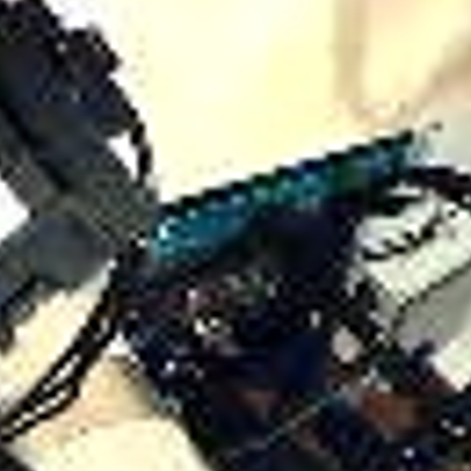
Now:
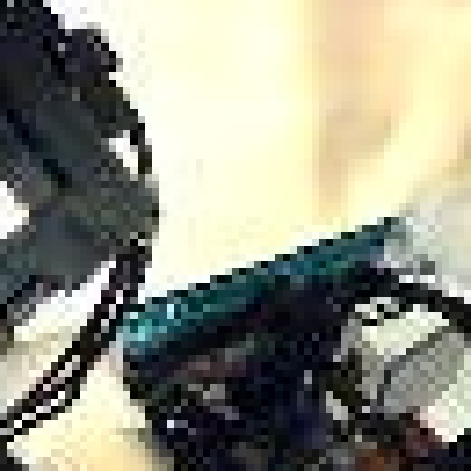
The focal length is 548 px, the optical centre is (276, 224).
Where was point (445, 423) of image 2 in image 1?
[463, 368]
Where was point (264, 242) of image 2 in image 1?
[262, 152]
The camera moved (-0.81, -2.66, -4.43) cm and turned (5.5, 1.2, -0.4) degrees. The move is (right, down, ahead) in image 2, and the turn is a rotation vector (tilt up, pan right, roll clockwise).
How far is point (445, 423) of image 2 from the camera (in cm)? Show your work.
In image 1: (463, 368)
Lens distortion: too large to triangulate
Depth ≈ 174.4 cm
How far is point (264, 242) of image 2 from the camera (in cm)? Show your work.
In image 1: (262, 152)
Lens distortion: small
Without the rotation = (262, 152) rotated by (-5.5, -1.2, 0.4) degrees = (251, 205)
Shift in y = 205 − 242 = -37 px
Pixels from centre = 205 − 224 = -19 px
Depth = (focal length × move down − pixels from centre × move ahead) ÷ shift = (548 × (-2.66) − (-19) × (-4.43)) ÷ (-37) = (-1457.68 − 84.17) ÷ (-37) = -1541.85 ÷ (-37) = 41.7 cm
